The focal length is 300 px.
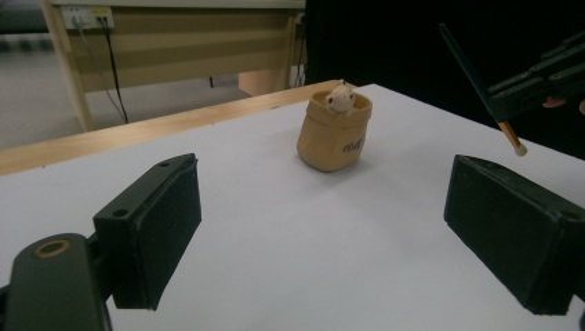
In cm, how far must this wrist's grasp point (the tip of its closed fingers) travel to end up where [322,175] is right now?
23.9

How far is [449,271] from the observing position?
9.85 inches

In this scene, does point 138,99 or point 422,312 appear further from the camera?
point 138,99

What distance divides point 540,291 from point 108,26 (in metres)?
1.567

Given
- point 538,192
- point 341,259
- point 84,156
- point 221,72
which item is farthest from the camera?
point 221,72

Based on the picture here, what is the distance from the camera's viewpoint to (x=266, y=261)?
242 mm

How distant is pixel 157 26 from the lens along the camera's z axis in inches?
54.26

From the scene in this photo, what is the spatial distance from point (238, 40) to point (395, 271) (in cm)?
165.1

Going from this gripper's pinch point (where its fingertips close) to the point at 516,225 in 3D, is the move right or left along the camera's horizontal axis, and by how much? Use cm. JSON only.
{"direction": "right", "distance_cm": 4.5}

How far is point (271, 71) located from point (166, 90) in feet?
2.957

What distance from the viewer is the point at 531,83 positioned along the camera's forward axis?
0.244 metres

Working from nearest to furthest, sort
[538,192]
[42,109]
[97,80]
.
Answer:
[538,192] → [97,80] → [42,109]

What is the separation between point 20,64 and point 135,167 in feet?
10.275

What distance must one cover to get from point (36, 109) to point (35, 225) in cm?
213.3

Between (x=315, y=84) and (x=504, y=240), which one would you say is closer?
(x=504, y=240)

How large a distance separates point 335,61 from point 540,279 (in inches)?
57.96

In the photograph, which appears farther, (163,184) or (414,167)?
(414,167)

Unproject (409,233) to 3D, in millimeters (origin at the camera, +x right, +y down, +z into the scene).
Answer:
(112, 66, 283)

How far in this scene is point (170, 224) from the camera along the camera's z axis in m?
0.083

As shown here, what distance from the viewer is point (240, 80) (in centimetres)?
240.4

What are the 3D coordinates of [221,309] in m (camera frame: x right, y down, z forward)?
(-0.048, 0.100, 0.204)

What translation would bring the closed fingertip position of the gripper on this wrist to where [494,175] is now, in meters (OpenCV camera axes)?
(0.046, -0.004, -0.031)

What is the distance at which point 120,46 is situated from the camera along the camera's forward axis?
1.320 meters

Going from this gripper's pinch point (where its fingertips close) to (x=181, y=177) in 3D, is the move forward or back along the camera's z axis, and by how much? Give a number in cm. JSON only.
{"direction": "back", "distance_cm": 2.1}

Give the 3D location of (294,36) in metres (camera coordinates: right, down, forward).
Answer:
(0.023, -0.790, 1.835)

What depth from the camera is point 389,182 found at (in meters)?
0.350

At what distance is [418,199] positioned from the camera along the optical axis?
33.0 cm
